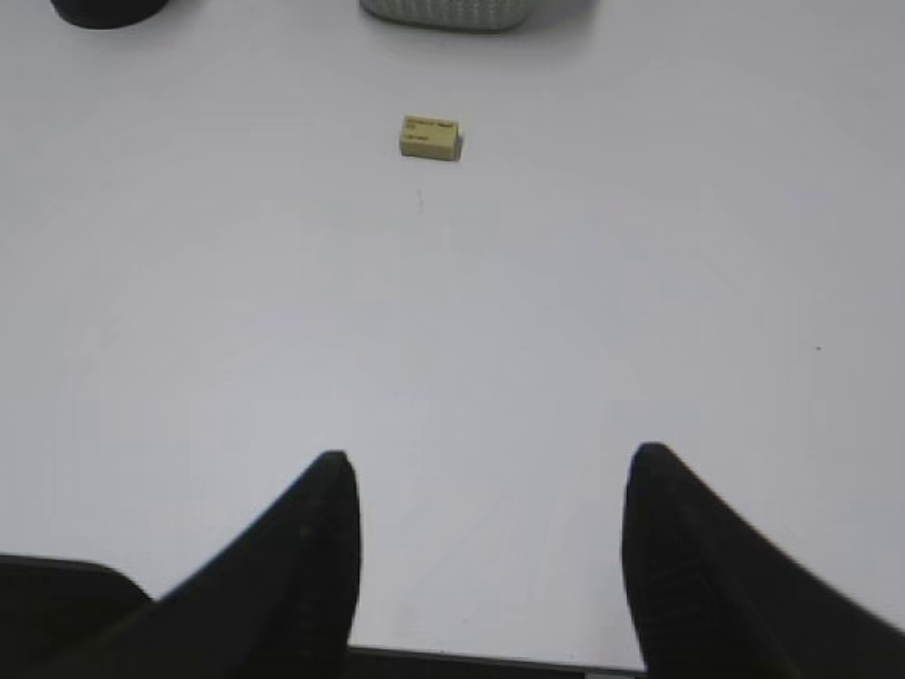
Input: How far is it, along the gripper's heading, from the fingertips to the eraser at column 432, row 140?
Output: Around 34.5 centimeters to go.
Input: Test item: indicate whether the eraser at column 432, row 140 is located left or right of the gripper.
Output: It's left for the eraser at column 432, row 140.
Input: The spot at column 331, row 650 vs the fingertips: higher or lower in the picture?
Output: The spot at column 331, row 650 is lower in the picture.
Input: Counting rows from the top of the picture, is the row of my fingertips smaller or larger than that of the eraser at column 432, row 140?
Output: The row number is larger for the fingertips.
